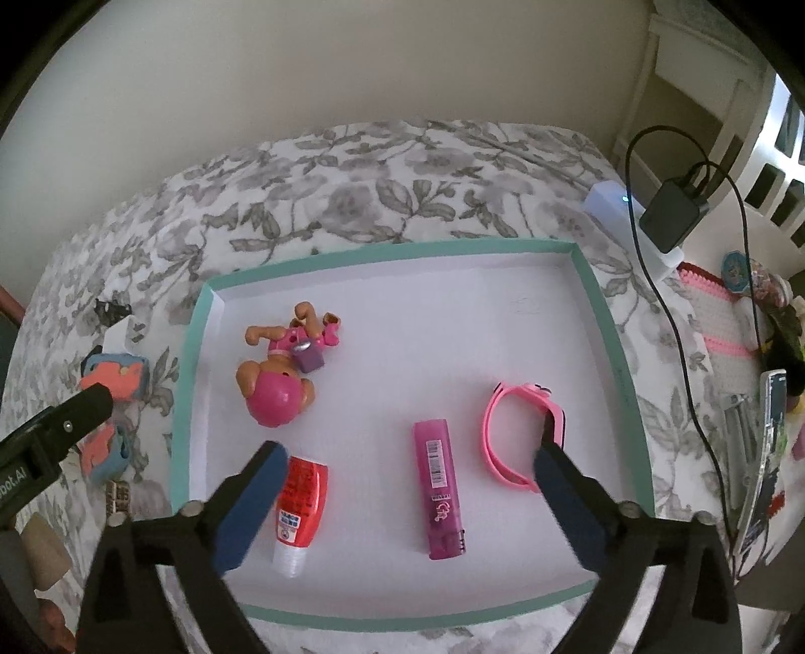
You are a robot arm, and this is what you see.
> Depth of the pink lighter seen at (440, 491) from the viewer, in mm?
155 mm.
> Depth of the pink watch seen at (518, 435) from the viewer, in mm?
174 mm.
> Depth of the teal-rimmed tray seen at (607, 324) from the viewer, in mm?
178 mm.
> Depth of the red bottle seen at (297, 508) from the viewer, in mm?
145 mm.
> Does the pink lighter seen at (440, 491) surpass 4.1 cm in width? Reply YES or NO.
NO.
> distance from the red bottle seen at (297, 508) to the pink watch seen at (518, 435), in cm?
13 cm.
